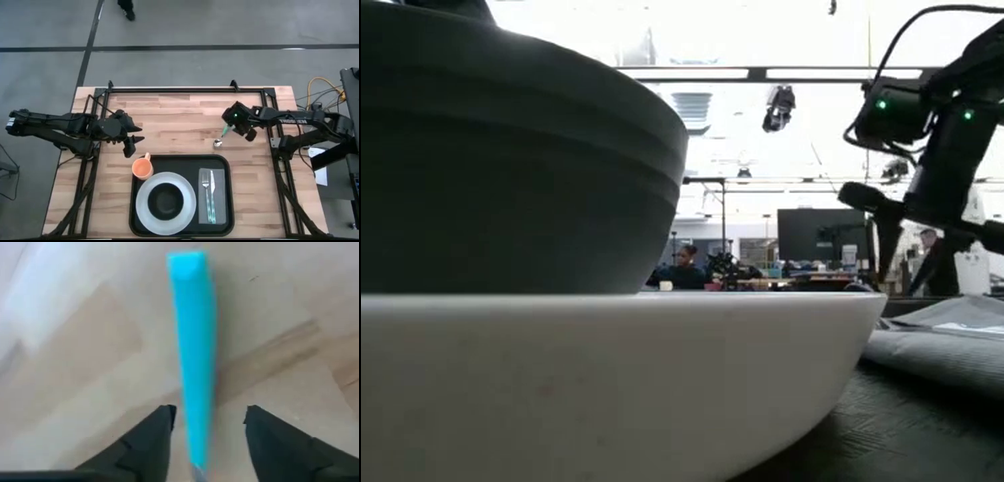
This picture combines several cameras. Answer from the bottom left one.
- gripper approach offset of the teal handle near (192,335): 26 millimeters.
